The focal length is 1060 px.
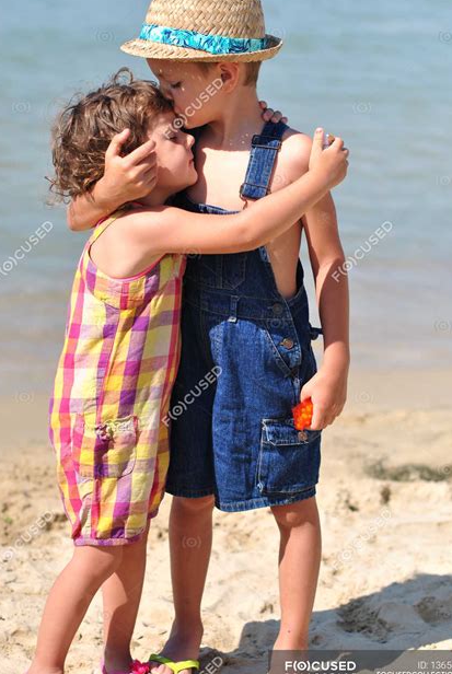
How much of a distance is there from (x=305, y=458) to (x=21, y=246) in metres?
4.04

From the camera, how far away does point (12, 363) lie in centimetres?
518

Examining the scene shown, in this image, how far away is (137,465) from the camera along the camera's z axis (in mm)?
2562

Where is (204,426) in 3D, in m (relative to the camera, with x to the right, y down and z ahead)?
(-0.06, 0.23, 2.69)

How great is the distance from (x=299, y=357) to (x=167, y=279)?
38 centimetres

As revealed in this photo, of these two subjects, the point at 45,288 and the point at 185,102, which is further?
the point at 45,288

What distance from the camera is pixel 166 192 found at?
8.42 ft

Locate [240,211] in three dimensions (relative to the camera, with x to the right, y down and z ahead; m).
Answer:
(0.03, -0.30, 2.51)

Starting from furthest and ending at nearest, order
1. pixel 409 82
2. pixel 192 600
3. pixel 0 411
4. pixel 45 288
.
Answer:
pixel 409 82
pixel 45 288
pixel 0 411
pixel 192 600

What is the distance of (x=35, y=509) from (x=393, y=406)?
6.16 ft

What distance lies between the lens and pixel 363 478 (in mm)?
4177

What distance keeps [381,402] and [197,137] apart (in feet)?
8.70

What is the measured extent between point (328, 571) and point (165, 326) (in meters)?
1.36

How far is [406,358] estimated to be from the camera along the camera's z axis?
5.54 meters

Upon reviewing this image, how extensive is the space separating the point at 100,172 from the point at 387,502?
2034mm

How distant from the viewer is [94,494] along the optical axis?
8.40ft

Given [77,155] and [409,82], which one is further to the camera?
[409,82]

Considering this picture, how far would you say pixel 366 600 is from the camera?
3389 millimetres

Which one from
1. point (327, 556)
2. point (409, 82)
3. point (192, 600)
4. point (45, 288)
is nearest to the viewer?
point (192, 600)

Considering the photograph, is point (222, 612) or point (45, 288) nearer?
point (222, 612)

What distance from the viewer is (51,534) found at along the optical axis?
3.77 m

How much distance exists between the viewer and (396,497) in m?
4.06

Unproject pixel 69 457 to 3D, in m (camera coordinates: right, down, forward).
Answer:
(-0.38, 0.29, 2.58)
